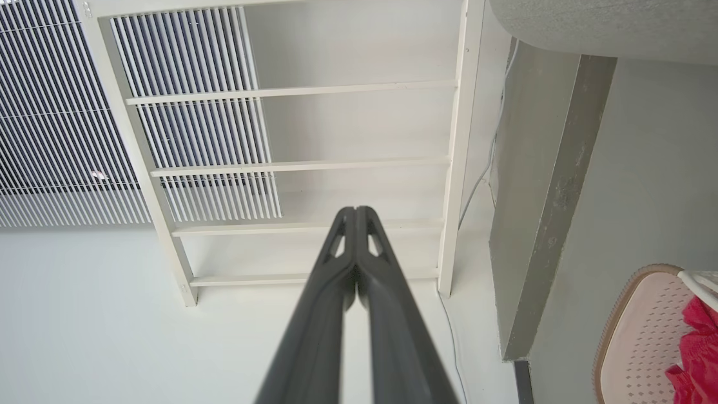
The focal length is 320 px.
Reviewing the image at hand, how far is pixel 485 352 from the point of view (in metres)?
0.986

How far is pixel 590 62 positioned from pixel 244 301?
1.086 meters

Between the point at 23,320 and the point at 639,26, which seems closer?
the point at 639,26

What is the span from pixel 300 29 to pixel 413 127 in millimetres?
452

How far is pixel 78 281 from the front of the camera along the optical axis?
3.456 feet

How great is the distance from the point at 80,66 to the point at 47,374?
989mm

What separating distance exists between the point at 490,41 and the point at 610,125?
415mm

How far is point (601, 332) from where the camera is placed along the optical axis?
2.161ft

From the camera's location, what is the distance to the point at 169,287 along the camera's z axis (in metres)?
1.044

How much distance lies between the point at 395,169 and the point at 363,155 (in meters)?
0.116

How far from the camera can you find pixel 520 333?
36.25 inches

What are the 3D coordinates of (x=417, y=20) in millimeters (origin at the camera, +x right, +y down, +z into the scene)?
(169, -514, 871)

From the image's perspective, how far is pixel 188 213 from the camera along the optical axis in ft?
3.147

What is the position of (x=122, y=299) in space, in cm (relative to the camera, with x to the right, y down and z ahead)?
(-80.0, 33.4, 103.2)

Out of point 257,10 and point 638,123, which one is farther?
point 257,10

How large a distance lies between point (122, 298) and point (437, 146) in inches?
46.61

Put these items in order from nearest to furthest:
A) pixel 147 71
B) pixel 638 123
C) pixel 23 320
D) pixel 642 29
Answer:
pixel 642 29, pixel 638 123, pixel 147 71, pixel 23 320

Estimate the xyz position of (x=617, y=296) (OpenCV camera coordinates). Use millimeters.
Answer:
(496, 182, 611)

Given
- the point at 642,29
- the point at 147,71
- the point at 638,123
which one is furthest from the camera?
the point at 147,71

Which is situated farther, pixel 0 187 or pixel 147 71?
pixel 0 187

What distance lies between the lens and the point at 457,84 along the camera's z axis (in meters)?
0.725

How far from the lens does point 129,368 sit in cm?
96.1

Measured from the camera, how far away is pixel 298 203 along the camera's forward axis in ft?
3.639
